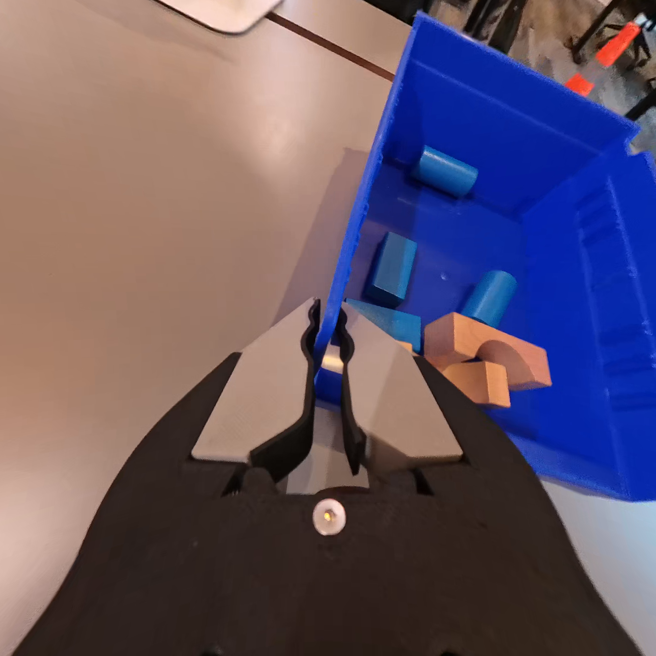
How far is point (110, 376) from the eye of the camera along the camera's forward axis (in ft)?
0.54

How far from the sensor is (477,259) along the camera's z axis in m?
0.27

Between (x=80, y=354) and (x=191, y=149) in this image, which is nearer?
(x=80, y=354)

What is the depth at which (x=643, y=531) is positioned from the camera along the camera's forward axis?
0.689 feet

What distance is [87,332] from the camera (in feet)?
0.56

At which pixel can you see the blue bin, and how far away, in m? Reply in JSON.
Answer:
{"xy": [497, 117], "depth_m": 0.253}

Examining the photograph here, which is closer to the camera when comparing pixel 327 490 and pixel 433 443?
pixel 433 443

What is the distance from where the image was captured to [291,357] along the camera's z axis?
93mm

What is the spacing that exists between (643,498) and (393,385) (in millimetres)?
191

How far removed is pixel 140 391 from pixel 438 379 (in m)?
0.17

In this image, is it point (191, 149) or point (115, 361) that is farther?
point (191, 149)

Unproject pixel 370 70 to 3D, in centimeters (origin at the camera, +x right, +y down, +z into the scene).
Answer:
(5.5, -33.3, 35.6)

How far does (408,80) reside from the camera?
0.802ft

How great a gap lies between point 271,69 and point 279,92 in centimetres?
3.8

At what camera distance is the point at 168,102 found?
253mm

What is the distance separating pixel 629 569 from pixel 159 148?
0.48m

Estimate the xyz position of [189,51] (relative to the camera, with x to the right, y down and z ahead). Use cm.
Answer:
(-14.3, -28.6, 28.5)

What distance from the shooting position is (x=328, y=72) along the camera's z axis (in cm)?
33.2
